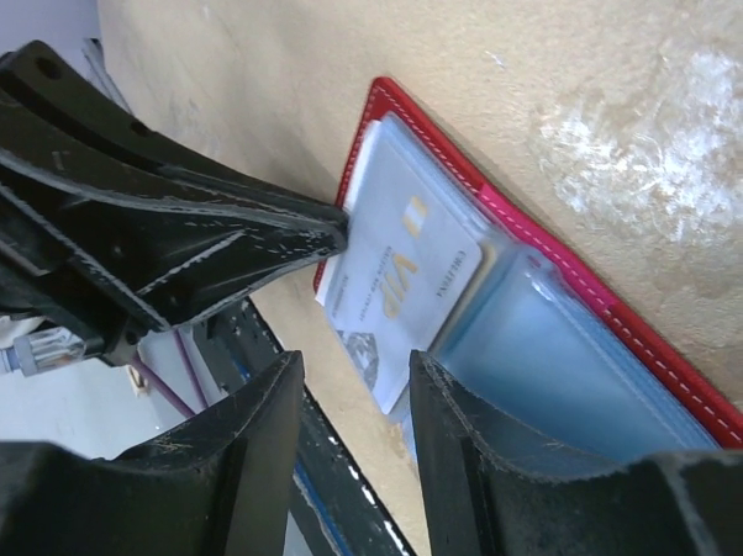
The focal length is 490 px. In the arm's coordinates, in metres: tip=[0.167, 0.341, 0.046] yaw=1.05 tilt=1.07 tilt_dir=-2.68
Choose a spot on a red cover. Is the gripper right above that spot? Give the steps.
Red cover: at (713, 412)
Where the gripper would land: (409, 344)
Gap right in the image ≈ 0.082 m
Gap up in the image ≈ 0.015 m (measured parallel to the ground, though from here the point appears below the landing spot)
Image right, in the arm's axes = (cos(yaw), sin(yaw)) = (cos(1.05), sin(1.05)) = (0.498, 0.867)
Image up, in the arm's axes = (-sin(yaw), cos(yaw)) = (-0.867, 0.498)
Move = gap right * image right + gap up * image up = 0.082 * (0.498, 0.867) + 0.015 * (-0.867, 0.498) = (0.028, 0.079) m
Goal = tip + move = (0.167, 0.341) + (0.028, 0.079) = (0.195, 0.420) m
Distance to move = sqrt(0.028^2 + 0.079^2) = 0.084 m
Lined up (within 0.02 m)? 0.084 >= 0.02, so no
